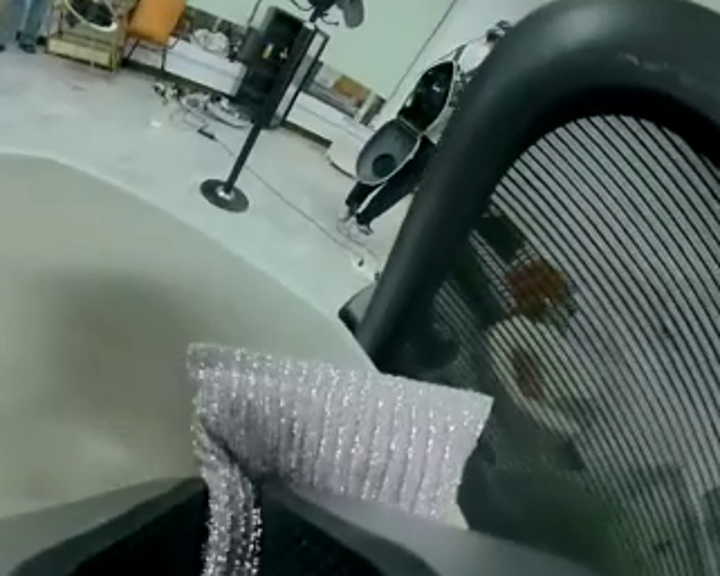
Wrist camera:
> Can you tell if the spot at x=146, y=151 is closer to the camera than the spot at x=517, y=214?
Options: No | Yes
No
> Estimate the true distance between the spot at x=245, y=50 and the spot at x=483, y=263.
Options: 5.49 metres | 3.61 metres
3.61 metres
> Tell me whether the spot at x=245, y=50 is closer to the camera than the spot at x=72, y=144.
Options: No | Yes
No
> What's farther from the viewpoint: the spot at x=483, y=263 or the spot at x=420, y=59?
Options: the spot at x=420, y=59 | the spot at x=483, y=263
the spot at x=420, y=59
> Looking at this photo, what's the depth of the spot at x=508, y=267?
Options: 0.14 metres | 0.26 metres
0.14 metres
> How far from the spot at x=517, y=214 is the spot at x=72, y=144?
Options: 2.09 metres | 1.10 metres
2.09 metres
